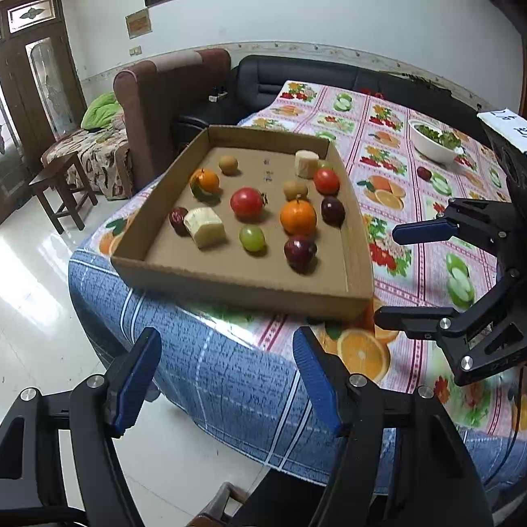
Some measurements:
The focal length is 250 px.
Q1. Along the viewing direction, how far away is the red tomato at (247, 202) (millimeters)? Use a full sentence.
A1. From the lens, the red tomato at (247, 202) is about 243 mm away.

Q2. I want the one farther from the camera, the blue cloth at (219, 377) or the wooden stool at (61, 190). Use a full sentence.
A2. As for the blue cloth at (219, 377) and the wooden stool at (61, 190), the farther away is the wooden stool.

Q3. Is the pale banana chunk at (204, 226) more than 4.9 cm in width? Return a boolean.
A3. False

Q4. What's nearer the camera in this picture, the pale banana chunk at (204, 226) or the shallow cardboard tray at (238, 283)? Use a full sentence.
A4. From the camera's viewpoint, the closer of the pale banana chunk at (204, 226) and the shallow cardboard tray at (238, 283) is the shallow cardboard tray.

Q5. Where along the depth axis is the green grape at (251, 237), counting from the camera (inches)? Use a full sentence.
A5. The estimated depth of the green grape at (251, 237) from the camera is 8.7 in.

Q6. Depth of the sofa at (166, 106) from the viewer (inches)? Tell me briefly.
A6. The sofa at (166, 106) sits 47.8 in from the camera.

